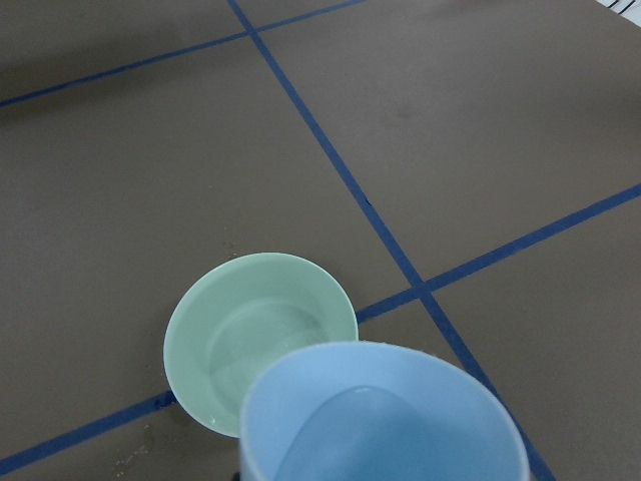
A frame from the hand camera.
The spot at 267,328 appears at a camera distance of 0.331 metres.
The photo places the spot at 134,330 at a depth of 0.342 metres.
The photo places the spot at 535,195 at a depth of 0.395 metres.
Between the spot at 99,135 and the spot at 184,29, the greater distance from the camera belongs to the spot at 184,29.
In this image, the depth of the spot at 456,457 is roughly 0.165 metres.
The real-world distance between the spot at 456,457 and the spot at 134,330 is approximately 0.257 metres.
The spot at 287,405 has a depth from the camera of 0.169 metres.
